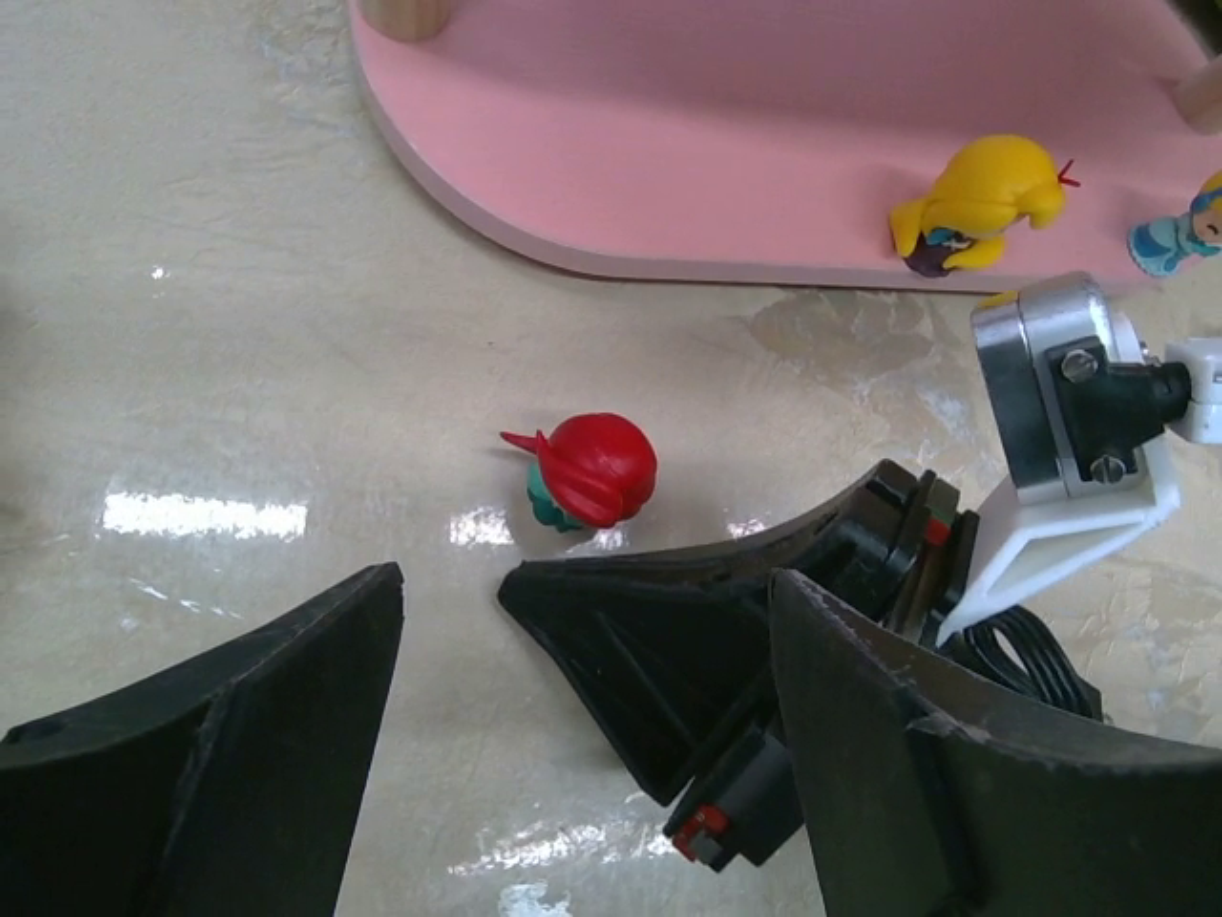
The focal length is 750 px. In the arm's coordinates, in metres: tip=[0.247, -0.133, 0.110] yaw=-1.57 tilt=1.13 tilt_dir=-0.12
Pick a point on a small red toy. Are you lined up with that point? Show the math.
Small red toy: pixel (592, 478)
Going straight down, the gripper lands at: (526, 615)
Gap right in the picture ≈ 0.013 m
Gap up in the picture ≈ 0.035 m
Picture right, in the arm's axes = (cos(yaw), sin(yaw)) = (cos(-1.57), sin(-1.57)) = (0.001, -1.000)
Picture up, in the arm's axes = (-sin(yaw), cos(yaw)) = (1.000, 0.001)
Move = gap right · picture right + gap up · picture up = 0.013 · (0.001, -1.000) + 0.035 · (1.000, 0.001) = (0.035, -0.013) m
New position = tip + move = (0.247, -0.133) + (0.035, -0.013) = (0.282, -0.146) m
Distance to move = √(0.035² + (-0.013)²) = 0.037 m
Lined up (within 0.02 m)? 0.037 ≥ 0.02, so no
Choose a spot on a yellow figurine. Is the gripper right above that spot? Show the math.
Yellow figurine: pixel (1003, 180)
Going straight down, the gripper lands at: (526, 615)
Gap right in the picture ≈ 0.137 m
Gap up in the picture ≈ 0.132 m
Picture right, in the arm's axes = (cos(yaw), sin(yaw)) = (cos(-1.57), sin(-1.57)) = (0.001, -1.000)
Picture up, in the arm's axes = (-sin(yaw), cos(yaw)) = (1.000, 0.001)
Move = gap right · picture right + gap up · picture up = 0.137 · (0.001, -1.000) + 0.132 · (1.000, 0.001) = (0.132, -0.137) m
New position = tip + move = (0.247, -0.133) + (0.132, -0.137) = (0.379, -0.270) m
Distance to move = √(0.132² + (-0.137)²) = 0.190 m
Lined up (within 0.02 m)? 0.190 ≥ 0.02, so no
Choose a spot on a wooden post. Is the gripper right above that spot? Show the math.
Wooden post: pixel (1190, 94)
Going straight down, the gripper lands at: (526, 615)
Gap right in the picture ≈ 0.293 m
Gap up in the picture ≈ 0.237 m
Picture right, in the arm's axes = (cos(yaw), sin(yaw)) = (cos(-1.57), sin(-1.57)) = (0.001, -1.000)
Picture up, in the arm's axes = (-sin(yaw), cos(yaw)) = (1.000, 0.001)
Move = gap right · picture right + gap up · picture up = 0.293 · (0.001, -1.000) + 0.237 · (1.000, 0.001) = (0.237, -0.293) m
New position = tip + move = (0.247, -0.133) + (0.237, -0.293) = (0.484, -0.426) m
Distance to move = √(0.237² + (-0.293)²) = 0.377 m
Lined up (within 0.02 m)? 0.377 ≥ 0.02, so no
